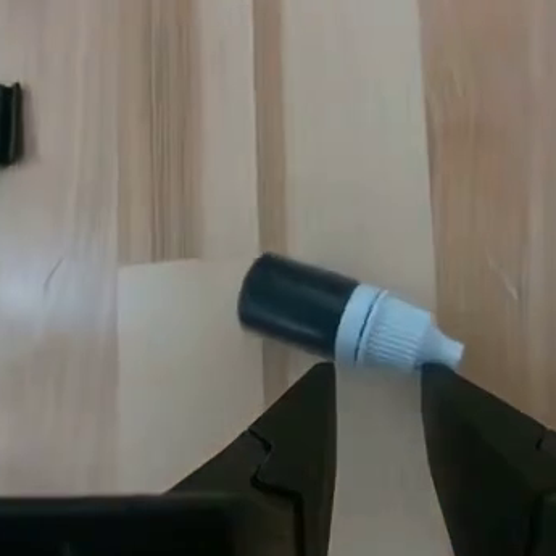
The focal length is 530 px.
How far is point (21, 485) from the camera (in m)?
0.153
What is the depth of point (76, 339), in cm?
15.1
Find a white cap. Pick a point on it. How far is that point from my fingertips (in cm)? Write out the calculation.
Where the fingertips would meet: at (378, 383), depth ~ 10.9 cm
White cap: at (389, 337), depth ~ 10.7 cm
Forward = object depth - fingertip depth = 10.7 - 10.9 = -0.2 cm
Right of the fingertips ~ 0.2 cm
Down from the fingertips ~ -1.0 cm
Total distance = sqrt(forward**2 + right**2 + down**2) = sqrt((-0.2)**2 + 0.2**2 + (-1.0)**2) = 1.0 cm
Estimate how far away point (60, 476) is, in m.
0.149
